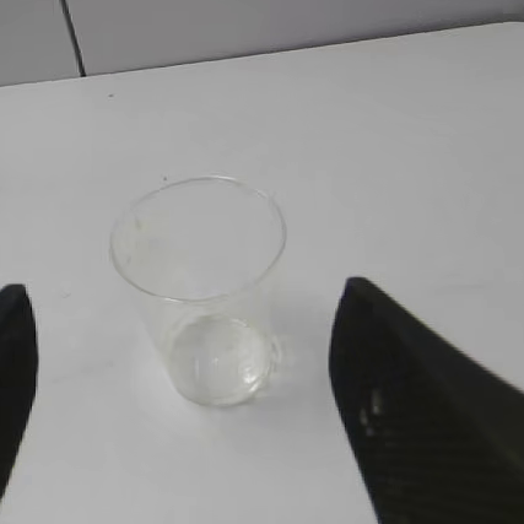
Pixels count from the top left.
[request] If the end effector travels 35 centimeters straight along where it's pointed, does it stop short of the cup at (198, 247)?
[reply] No
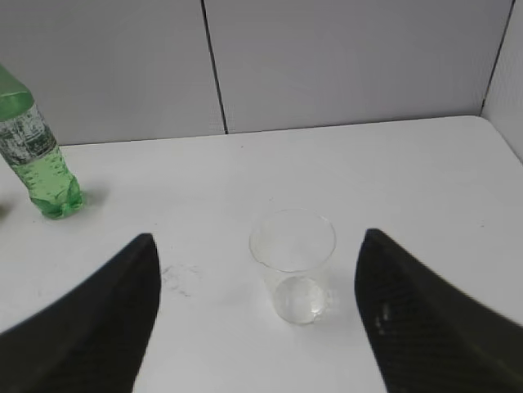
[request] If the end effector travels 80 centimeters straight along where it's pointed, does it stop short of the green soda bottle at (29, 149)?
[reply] No
